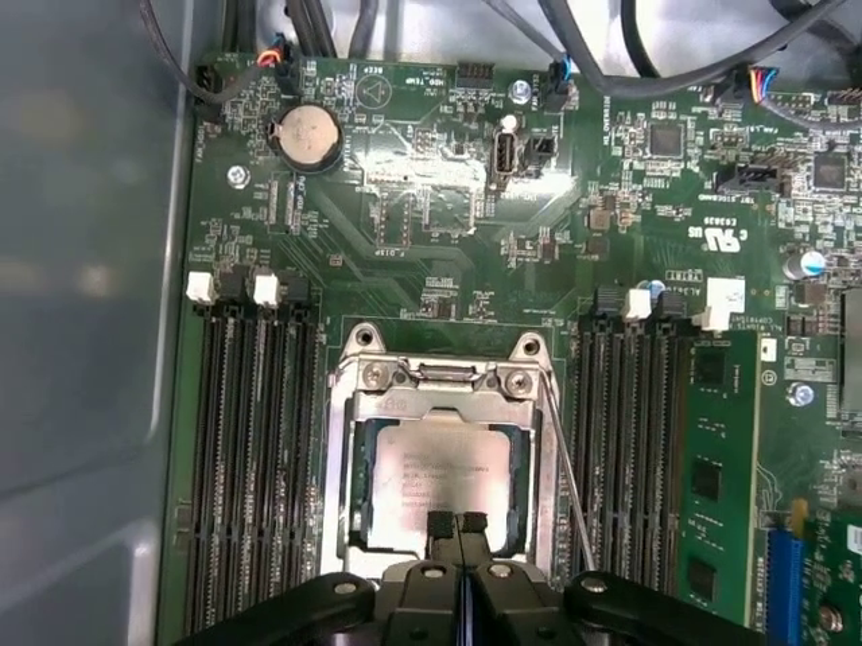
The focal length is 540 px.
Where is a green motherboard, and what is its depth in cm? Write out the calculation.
Position in the image: (489, 207)
Edges: (181, 351), (846, 351)
Size in the image = 846 - 181 = 665 px
True size ≈ 22.5 cm
Depth = focal length × true size / size in the image = 540 × 22.5 / 665 = 18.3 cm
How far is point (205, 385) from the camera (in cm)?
17.5
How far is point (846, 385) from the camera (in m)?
0.179
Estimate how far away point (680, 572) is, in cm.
16.8
